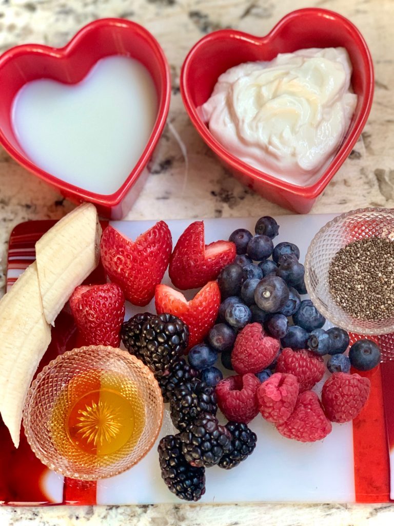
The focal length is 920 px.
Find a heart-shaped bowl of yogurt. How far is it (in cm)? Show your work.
Pixel: (281, 102)
Endpoints: (219, 157), (359, 33)
Span in the image = sqrt((359 - 219)^2 + (157 - 33)^2) = 187 px
Physical span: about 9.5 cm
Depth = focal length * physical span / span in the image = 920 * 9.5 / 187 = 46.7 cm
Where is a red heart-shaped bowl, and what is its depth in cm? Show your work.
Pixel: (267, 49)
Endpoints: (237, 177), (316, 10)
Span in the image = sqrt((316 - 237)^2 + (177 - 10)^2) = 185 px
Physical span: about 9.4 cm
Depth = focal length * physical span / span in the image = 920 * 9.4 / 185 = 46.7 cm
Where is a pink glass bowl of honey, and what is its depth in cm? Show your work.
Pixel: (92, 413)
Endpoints: (30, 445), (155, 380)
Span in the image = sqrt((155 - 30)^2 + (445 - 380)^2) = 141 px
Physical span: about 6.8 cm
Depth = focal length * physical span / span in the image = 920 * 6.8 / 141 = 44.4 cm
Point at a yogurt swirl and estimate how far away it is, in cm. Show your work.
Pixel: (284, 112)
Endpoints: (212, 132), (353, 93)
Span in the image = sqrt((353 - 212)^2 + (132 - 93)^2) = 146 px
Physical span: about 7.4 cm
Depth = focal length * physical span / span in the image = 920 * 7.4 / 146 = 46.6 cm
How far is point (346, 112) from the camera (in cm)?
46.5
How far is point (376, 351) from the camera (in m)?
0.447
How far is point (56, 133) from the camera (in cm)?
48.3
